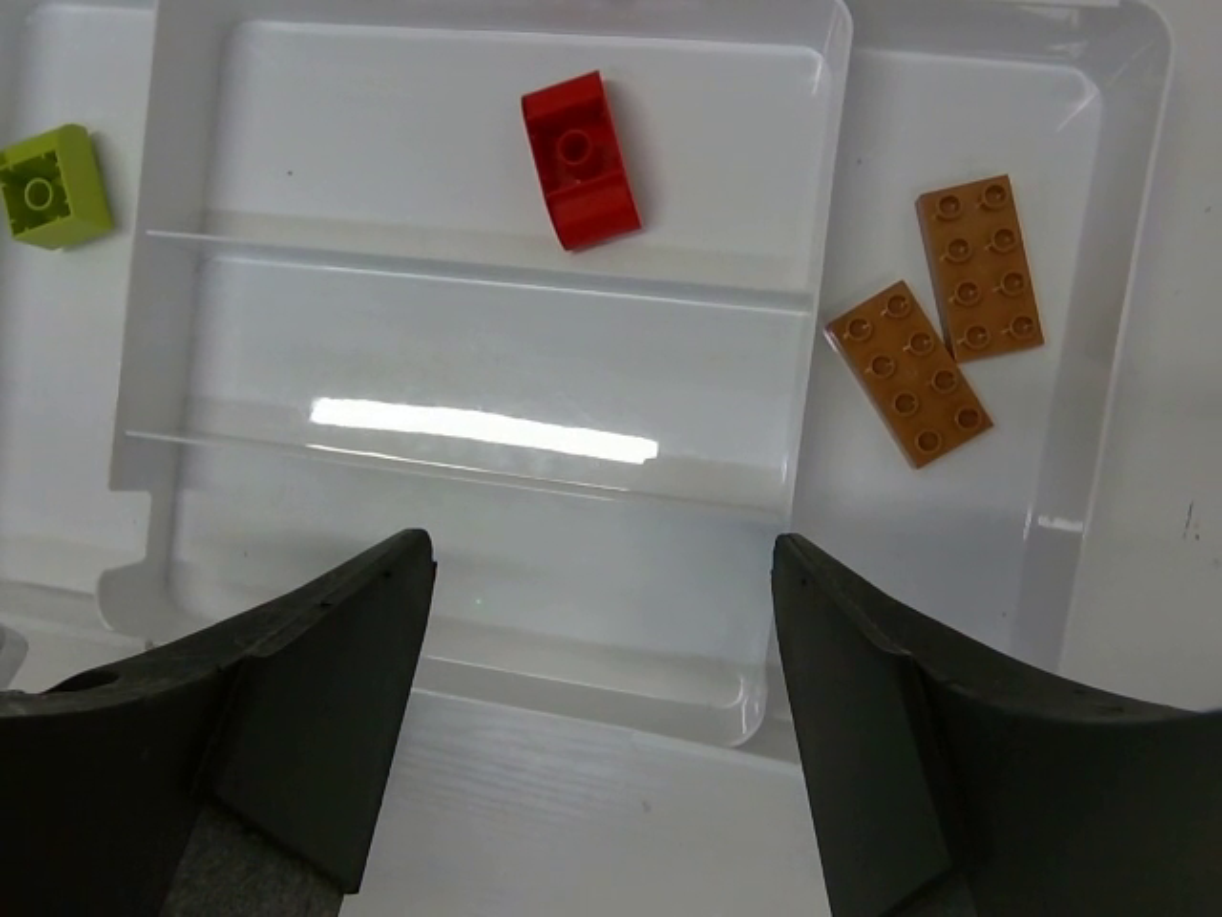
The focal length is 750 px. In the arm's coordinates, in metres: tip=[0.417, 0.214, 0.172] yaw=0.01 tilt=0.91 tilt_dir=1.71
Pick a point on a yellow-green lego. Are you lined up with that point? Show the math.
Yellow-green lego: at (52, 190)
Where the gripper would land if lowered vertically: (677, 512)
Offset right in the picture ≈ -0.260 m
Offset up in the picture ≈ 0.135 m
Picture right, in the arm's axes = (cos(yaw), sin(yaw)) = (cos(0.01), sin(0.01)) = (1.000, 0.010)
Picture up, in the arm's axes = (-sin(yaw), cos(yaw)) = (-0.010, 1.000)
Move = offset right × picture right + offset up × picture up = -0.260 × (1.000, 0.010) + 0.135 × (-0.010, 1.000) = (-0.261, 0.132) m
Goal = tip + move = (0.417, 0.214) + (-0.261, 0.132) = (0.156, 0.346) m
Distance to move = √((-0.261)² + 0.132²) = 0.292 m
Lined up (within 0.02 m)? 0.292 ≥ 0.02, so no
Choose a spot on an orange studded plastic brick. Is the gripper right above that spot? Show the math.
Orange studded plastic brick: at (909, 377)
Where the gripper would land if lowered vertically: (677, 512)
Offset right in the picture ≈ 0.086 m
Offset up in the picture ≈ 0.050 m
Picture right, in the arm's axes = (cos(yaw), sin(yaw)) = (cos(0.01), sin(0.01)) = (1.000, 0.010)
Picture up, in the arm's axes = (-sin(yaw), cos(yaw)) = (-0.010, 1.000)
Move = offset right × picture right + offset up × picture up = 0.086 × (1.000, 0.010) + 0.050 × (-0.010, 1.000) = (0.085, 0.051) m
Goal = tip + move = (0.417, 0.214) + (0.085, 0.051) = (0.502, 0.265) m
Distance to move = √(0.085² + 0.051²) = 0.099 m
Lined up (within 0.02 m)? 0.099 ≥ 0.02, so no
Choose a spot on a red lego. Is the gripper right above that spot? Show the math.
Red lego: at (579, 163)
Where the gripper would land if lowered vertically: (677, 512)
Offset right in the picture ≈ -0.034 m
Offset up in the picture ≈ 0.129 m
Picture right, in the arm's axes = (cos(yaw), sin(yaw)) = (cos(0.01), sin(0.01)) = (1.000, 0.010)
Picture up, in the arm's axes = (-sin(yaw), cos(yaw)) = (-0.010, 1.000)
Move = offset right × picture right + offset up × picture up = -0.034 × (1.000, 0.010) + 0.129 × (-0.010, 1.000) = (-0.035, 0.129) m
Goal = tip + move = (0.417, 0.214) + (-0.035, 0.129) = (0.382, 0.343) m
Distance to move = √((-0.035)² + 0.129²) = 0.134 m
Lined up (within 0.02 m)? 0.134 ≥ 0.02, so no
